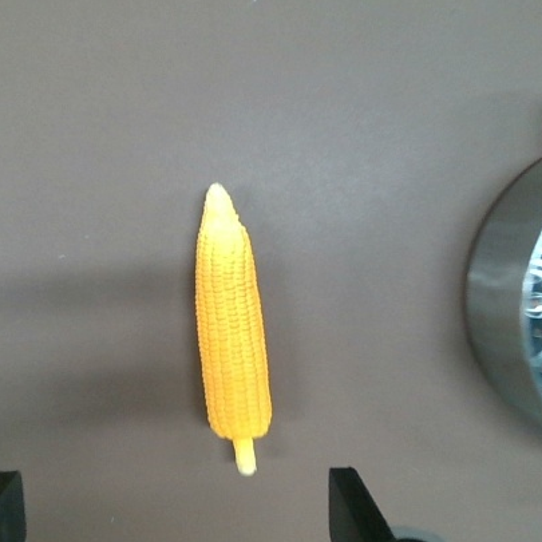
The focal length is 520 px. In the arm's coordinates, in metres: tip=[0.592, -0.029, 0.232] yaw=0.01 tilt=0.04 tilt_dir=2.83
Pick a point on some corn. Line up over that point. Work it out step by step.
Corn: at (233, 359)
Where the gripper would land: (204, 344)
Offset right in the picture ≈ 0.021 m
Offset up in the picture ≈ -0.009 m
Picture right, in the arm's axes = (cos(yaw), sin(yaw)) = (cos(0.01), sin(0.01)) = (1.000, 0.010)
Picture up, in the arm's axes = (-sin(yaw), cos(yaw)) = (-0.010, 1.000)
Move = offset right × picture right + offset up × picture up = 0.021 × (1.000, 0.010) + (-0.009) × (-0.010, 1.000) = (0.021, -0.009) m
Goal = tip + move = (0.592, -0.029) + (0.021, -0.009) = (0.613, -0.038) m
Distance to move = √(0.021² + (-0.009)²) = 0.023 m
Lined up before the move (within 0.02 m)? 0.023 ≥ 0.02, so no
